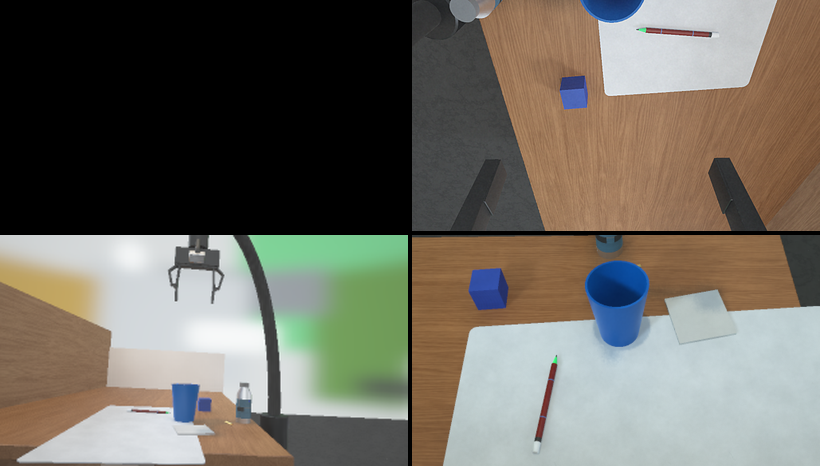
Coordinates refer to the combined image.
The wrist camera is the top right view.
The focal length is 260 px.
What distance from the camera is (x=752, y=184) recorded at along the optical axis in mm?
785

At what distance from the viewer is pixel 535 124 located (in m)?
0.595

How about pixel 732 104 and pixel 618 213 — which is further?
pixel 618 213

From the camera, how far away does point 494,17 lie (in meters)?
0.437

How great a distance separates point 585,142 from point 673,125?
21.5 cm

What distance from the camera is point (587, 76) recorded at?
20.49 inches

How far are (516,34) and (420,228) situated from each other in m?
2.570

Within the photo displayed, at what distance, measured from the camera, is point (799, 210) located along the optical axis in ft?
2.615

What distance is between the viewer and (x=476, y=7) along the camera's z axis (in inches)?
12.39

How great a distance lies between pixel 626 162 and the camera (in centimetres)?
69.5

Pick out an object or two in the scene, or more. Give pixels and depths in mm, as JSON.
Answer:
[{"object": "pen", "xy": [680, 32], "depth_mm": 461}, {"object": "bottle", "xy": [476, 3], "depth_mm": 316}, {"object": "cube", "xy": [574, 92], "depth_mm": 488}]

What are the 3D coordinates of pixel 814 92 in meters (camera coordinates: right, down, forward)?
(0.425, -0.049, 0.573)

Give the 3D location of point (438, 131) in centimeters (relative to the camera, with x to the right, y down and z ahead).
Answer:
(-103.2, 9.3, 148.1)

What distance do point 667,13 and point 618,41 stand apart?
0.094 metres

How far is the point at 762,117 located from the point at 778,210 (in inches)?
18.50

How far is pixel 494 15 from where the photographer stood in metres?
0.435
